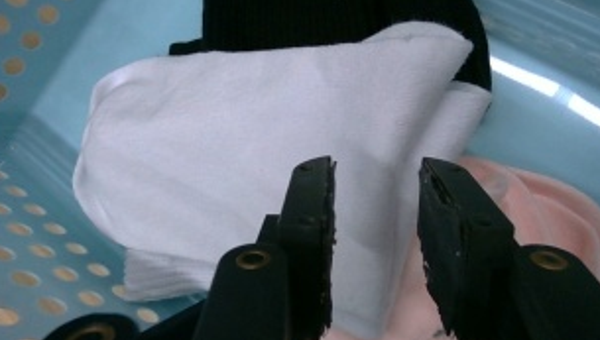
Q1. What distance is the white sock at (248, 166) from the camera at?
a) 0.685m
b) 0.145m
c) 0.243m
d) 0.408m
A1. b

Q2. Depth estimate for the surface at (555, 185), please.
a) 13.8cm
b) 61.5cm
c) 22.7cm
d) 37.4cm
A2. a

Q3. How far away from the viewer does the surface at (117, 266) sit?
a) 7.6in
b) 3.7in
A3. a

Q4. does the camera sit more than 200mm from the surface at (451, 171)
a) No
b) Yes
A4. a

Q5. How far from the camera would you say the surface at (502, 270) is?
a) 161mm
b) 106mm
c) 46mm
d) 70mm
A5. d

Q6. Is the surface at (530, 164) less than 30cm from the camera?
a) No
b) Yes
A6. b

